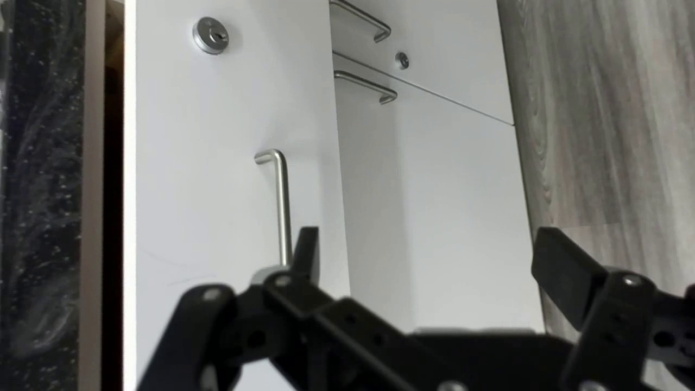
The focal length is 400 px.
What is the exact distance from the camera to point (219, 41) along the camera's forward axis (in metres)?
0.269

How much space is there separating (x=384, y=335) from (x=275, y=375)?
212 millimetres

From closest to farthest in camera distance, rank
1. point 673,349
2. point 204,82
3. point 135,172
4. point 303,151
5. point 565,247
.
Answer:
point 673,349, point 565,247, point 135,172, point 204,82, point 303,151

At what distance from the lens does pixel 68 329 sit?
0.245 m

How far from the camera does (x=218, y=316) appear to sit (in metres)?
0.098

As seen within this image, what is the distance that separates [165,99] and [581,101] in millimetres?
803

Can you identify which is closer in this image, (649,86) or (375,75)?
(375,75)

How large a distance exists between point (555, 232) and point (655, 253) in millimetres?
731

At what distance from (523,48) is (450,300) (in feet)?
1.989

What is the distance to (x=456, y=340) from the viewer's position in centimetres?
9.4

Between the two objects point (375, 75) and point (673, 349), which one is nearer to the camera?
point (673, 349)

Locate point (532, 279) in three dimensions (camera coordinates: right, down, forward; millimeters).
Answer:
(363, 167, 796)

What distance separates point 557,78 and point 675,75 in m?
0.190

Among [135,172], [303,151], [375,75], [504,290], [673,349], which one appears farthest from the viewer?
[504,290]

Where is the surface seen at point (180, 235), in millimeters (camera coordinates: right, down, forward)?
(-101, 23, 236)

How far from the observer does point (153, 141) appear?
234 millimetres

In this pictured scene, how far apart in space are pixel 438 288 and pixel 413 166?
0.560 ft

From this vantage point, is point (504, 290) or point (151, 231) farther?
point (504, 290)

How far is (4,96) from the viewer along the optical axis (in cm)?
25.0

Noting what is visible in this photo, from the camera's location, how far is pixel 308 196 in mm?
309

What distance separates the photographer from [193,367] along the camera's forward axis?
8.2cm

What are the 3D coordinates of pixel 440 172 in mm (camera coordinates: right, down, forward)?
(134, -35, 601)

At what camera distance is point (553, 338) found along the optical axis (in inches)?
3.73
